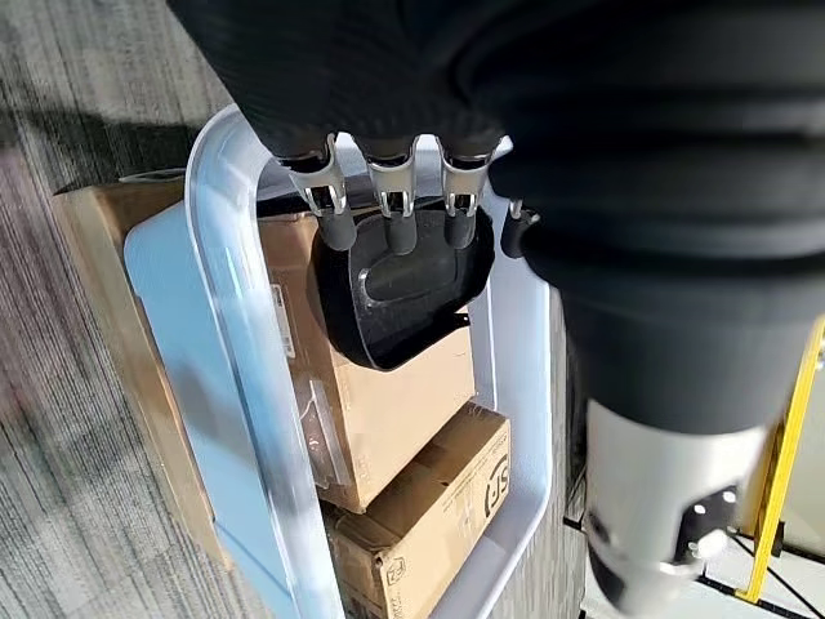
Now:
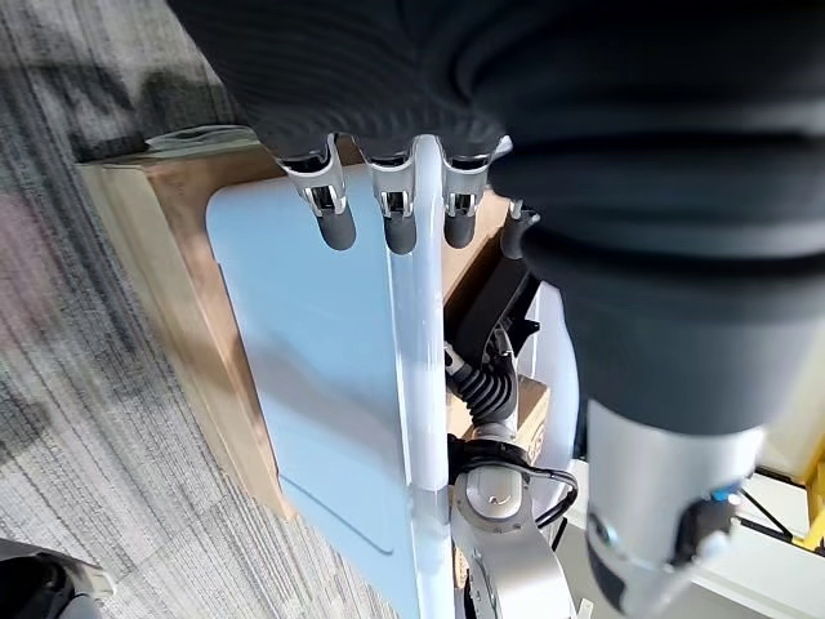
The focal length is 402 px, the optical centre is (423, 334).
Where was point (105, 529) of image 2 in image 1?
[36, 569]
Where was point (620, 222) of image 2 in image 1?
on the gripper
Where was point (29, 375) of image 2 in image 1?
out of view
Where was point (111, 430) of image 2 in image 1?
[54, 459]
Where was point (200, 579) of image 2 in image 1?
out of view
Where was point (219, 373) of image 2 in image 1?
[158, 398]
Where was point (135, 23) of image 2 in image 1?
[122, 80]
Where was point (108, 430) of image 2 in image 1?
[51, 459]
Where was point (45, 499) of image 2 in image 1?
out of view
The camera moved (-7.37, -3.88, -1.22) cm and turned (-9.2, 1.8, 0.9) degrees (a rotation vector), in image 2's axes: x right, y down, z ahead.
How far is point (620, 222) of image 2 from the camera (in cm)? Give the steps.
Match in image 1: it moves with the camera, so can't triangulate
Estimated depth ~ 5.4 cm
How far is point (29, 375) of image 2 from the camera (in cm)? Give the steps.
Match in image 1: out of view, so can't triangulate
Estimated depth ~ 43.6 cm
